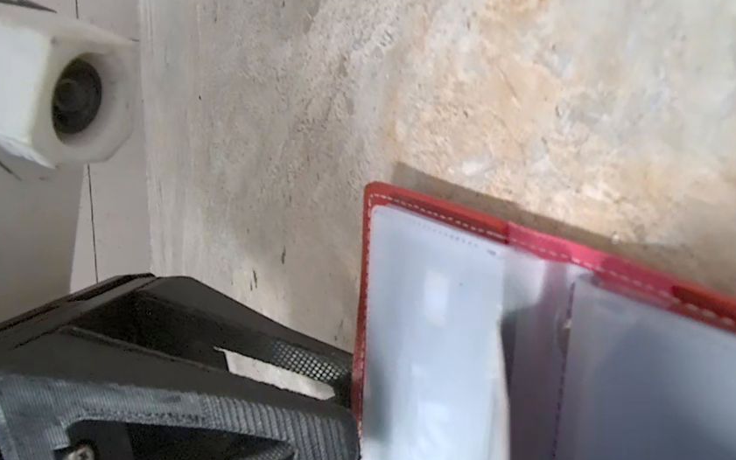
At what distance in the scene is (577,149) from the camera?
0.346ft

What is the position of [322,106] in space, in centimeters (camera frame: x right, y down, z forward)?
(-1.3, -4.0, 22.1)

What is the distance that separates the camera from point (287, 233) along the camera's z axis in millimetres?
262

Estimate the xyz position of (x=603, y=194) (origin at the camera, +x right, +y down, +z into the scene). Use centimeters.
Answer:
(4.2, -0.6, 10.0)

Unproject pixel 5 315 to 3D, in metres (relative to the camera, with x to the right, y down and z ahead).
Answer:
(-0.095, 0.023, 0.190)

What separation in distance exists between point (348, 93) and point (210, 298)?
76 millimetres

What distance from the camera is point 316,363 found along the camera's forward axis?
0.631ft

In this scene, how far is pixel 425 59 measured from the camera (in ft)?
0.510

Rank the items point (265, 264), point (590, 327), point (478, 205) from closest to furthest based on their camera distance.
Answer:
point (590, 327)
point (478, 205)
point (265, 264)

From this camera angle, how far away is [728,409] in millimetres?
74

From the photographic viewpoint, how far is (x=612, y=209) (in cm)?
9.8

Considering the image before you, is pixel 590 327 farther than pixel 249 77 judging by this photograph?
No

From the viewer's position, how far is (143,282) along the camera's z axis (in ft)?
0.704

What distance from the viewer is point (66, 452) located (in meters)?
0.158

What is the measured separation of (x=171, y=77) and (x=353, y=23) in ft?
1.056

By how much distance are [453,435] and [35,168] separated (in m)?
0.131

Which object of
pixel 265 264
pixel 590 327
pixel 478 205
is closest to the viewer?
pixel 590 327

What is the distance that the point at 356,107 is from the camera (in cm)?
19.5

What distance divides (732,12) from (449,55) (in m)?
0.075

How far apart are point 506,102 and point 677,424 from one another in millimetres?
71

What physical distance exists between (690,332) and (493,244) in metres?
0.051

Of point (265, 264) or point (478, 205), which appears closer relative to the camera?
point (478, 205)
